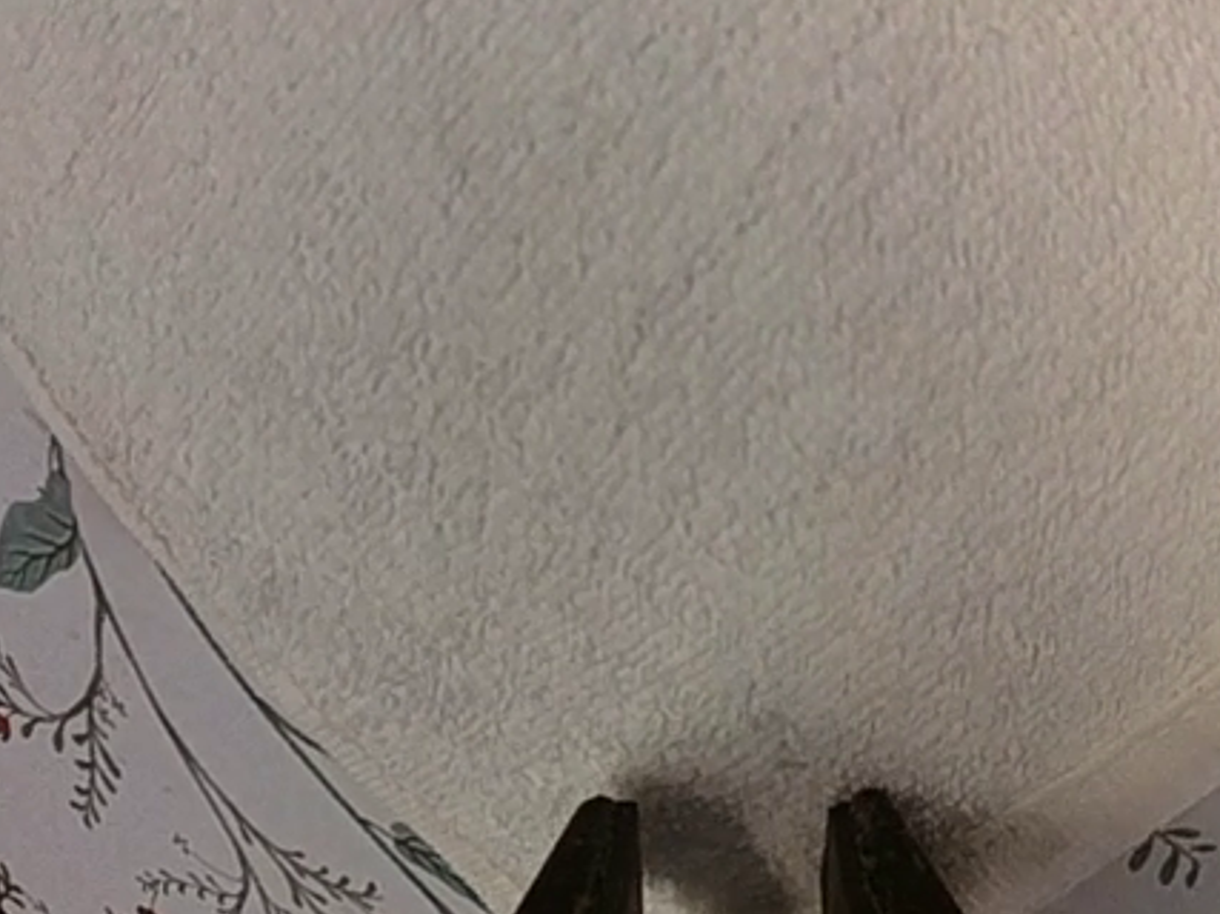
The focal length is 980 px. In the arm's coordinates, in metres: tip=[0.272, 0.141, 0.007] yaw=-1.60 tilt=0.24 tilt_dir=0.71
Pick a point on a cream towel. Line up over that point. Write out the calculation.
Cream towel: pixel (761, 235)
Spot straight below the gripper: (735, 817)
Error right in the picture: about 0.003 m
Error up in the picture: about 0.062 m
Picture right, in the arm's axes = (cos(yaw), sin(yaw)) = (cos(-1.60), sin(-1.60)) = (-0.029, -1.000)
Picture up, in the arm's axes = (-sin(yaw), cos(yaw)) = (1.000, -0.029)
Move = error right * picture right + error up * picture up = 0.003 * (-0.029, -1.000) + 0.062 * (1.000, -0.029) = (0.062, -0.005) m
New position = tip + move = (0.272, 0.141) + (0.062, -0.005) = (0.334, 0.136) m
Length of the move = sqrt(0.062^2 + (-0.005)^2) = 0.062 m
Lined up to begin with (within 0.02 m)? 0.062 >= 0.02, so no
